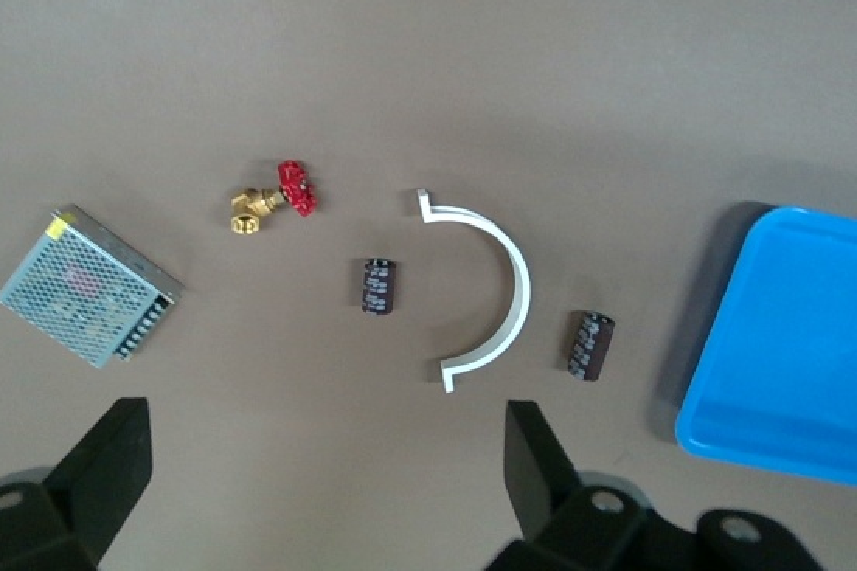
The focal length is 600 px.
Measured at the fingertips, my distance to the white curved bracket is 0.438 metres.
